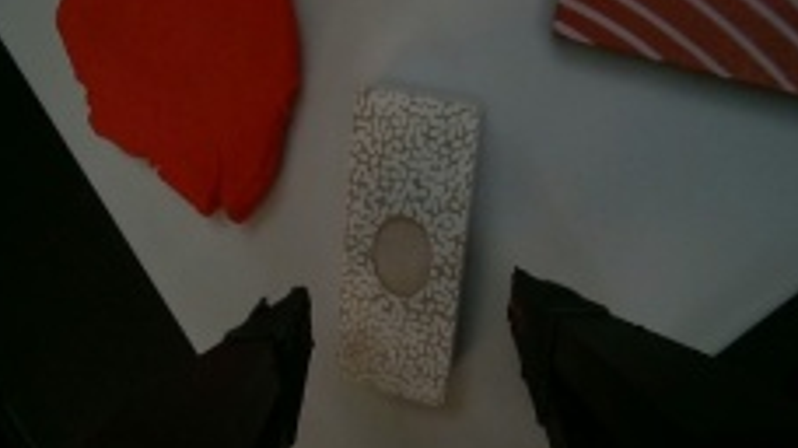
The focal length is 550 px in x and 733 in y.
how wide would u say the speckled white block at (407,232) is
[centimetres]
~3.6 centimetres
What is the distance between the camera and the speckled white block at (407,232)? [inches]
~6.6 inches
